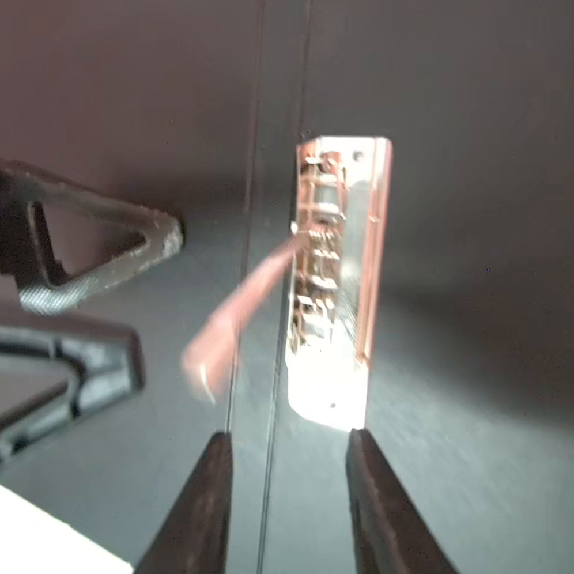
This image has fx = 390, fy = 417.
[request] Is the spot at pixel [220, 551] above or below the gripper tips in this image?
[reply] below
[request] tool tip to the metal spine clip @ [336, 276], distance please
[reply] approximately 0.066 m
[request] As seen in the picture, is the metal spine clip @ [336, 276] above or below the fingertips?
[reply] above
